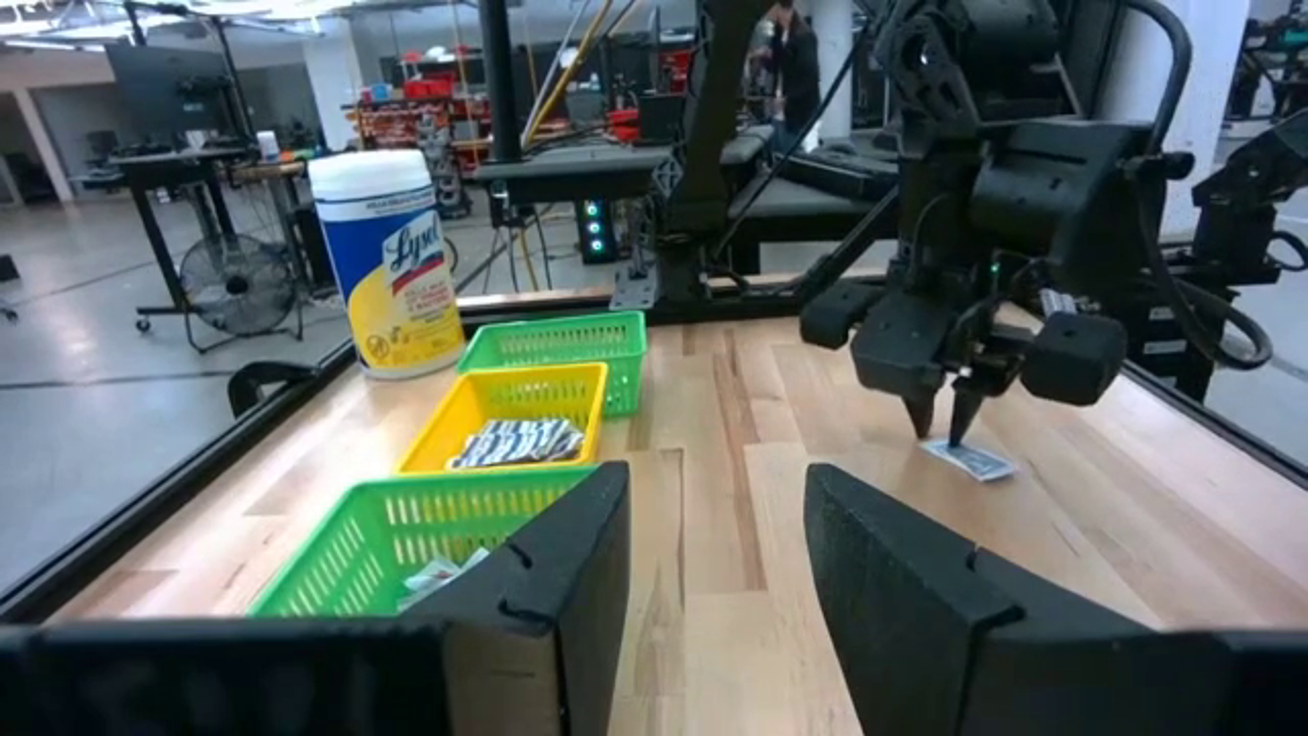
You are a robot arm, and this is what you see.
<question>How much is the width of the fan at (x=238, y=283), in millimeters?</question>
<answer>~566mm</answer>
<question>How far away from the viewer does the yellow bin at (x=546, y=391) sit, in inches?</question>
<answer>~22in</answer>
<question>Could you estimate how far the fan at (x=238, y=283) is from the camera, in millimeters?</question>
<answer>~3440mm</answer>
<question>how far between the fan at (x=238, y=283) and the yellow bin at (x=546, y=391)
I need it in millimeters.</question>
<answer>~3602mm</answer>
